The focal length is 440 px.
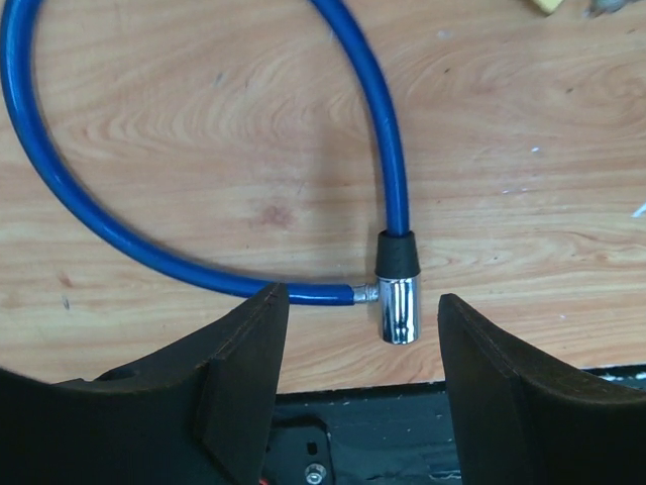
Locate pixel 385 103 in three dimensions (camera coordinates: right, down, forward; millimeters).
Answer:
(30, -67, 210)

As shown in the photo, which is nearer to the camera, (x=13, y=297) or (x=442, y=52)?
(x=442, y=52)

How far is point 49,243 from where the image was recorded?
0.852 feet

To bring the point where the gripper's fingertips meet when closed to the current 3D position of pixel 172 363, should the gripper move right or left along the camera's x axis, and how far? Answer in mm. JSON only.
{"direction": "left", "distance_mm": 42}

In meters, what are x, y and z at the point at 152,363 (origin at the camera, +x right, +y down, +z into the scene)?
(-0.032, 0.023, 0.086)

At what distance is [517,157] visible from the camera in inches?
8.73

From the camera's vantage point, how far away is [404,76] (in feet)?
0.706

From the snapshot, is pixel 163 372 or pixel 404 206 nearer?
pixel 163 372

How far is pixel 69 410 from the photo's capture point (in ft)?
0.154

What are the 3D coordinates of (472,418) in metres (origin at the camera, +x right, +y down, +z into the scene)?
(0.034, 0.040, 0.096)

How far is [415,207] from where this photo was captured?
235mm

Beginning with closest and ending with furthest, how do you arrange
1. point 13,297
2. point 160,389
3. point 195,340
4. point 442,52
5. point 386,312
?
point 160,389, point 195,340, point 442,52, point 386,312, point 13,297

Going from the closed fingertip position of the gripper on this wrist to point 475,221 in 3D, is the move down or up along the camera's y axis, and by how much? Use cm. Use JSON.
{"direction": "up", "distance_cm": 3.1}

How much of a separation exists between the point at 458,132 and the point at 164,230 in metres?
0.169

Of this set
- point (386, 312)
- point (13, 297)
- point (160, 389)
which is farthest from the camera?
point (13, 297)

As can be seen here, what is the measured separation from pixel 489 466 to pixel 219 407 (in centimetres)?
5.4

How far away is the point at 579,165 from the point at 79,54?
0.262m

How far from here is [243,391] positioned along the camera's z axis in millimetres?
99

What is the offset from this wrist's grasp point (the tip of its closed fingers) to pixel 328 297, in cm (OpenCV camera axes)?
(-1.0, 1.1, 9.5)

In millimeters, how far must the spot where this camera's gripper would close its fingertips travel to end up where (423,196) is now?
104

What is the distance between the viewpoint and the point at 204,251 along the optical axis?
0.831 feet

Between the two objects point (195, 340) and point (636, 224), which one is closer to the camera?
point (195, 340)

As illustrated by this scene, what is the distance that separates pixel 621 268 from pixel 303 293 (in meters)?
0.184

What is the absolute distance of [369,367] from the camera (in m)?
0.269

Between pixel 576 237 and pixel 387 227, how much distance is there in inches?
4.29

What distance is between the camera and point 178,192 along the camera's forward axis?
0.801 feet

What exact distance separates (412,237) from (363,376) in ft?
0.329
